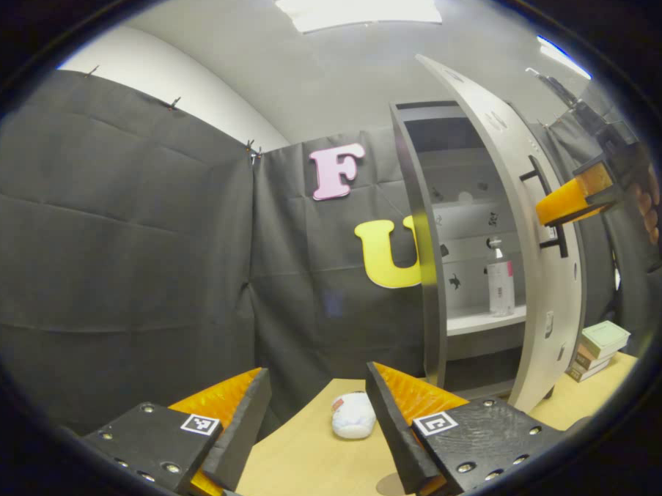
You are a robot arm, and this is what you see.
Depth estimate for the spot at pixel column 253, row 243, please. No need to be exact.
Roughly 46 inches
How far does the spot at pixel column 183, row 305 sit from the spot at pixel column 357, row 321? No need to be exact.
Roughly 28 inches
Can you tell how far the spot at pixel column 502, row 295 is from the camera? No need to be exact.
Roughly 16 inches
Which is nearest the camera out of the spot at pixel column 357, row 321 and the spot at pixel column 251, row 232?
The spot at pixel column 357, row 321
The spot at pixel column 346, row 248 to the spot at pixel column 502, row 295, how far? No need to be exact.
Roughly 28 inches
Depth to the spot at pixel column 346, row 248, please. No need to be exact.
Roughly 41 inches
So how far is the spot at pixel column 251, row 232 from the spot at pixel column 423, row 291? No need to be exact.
Roughly 36 inches
